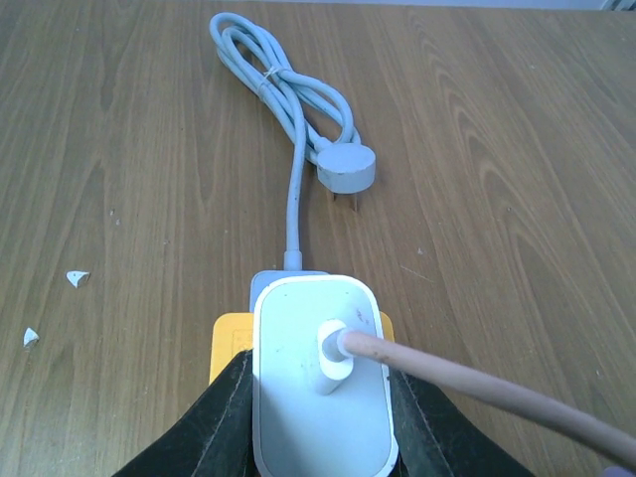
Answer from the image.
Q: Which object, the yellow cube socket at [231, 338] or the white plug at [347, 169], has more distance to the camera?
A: The white plug.
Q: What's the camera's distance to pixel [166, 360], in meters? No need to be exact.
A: Approx. 0.20 m.
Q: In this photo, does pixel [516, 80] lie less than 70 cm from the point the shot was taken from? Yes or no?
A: Yes.
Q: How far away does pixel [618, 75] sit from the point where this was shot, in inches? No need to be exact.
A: Approx. 15 in.
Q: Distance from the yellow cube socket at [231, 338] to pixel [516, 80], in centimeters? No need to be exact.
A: Approx. 36 cm.
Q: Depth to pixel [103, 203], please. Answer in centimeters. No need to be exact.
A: Approx. 24 cm.
